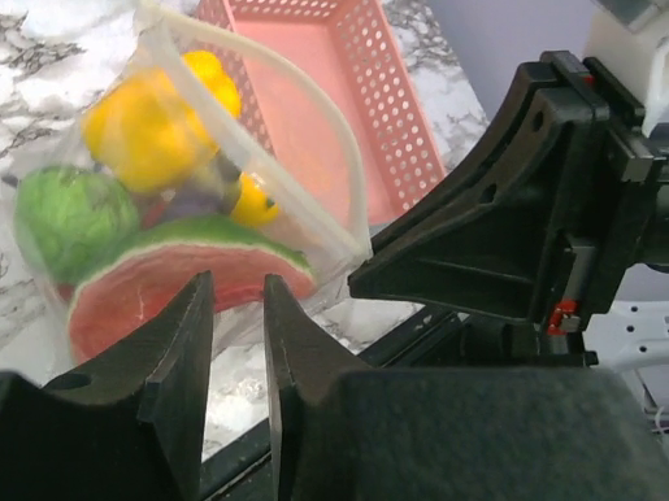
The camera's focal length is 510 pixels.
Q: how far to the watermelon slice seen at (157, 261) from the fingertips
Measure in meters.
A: 0.103 meters
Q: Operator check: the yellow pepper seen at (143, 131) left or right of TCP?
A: left
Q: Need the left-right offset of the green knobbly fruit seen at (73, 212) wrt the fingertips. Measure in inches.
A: left: 3.8 inches
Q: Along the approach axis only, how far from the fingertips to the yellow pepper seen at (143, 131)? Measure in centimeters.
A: 13.0 centimeters
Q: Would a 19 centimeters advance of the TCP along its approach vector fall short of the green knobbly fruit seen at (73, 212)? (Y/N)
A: N
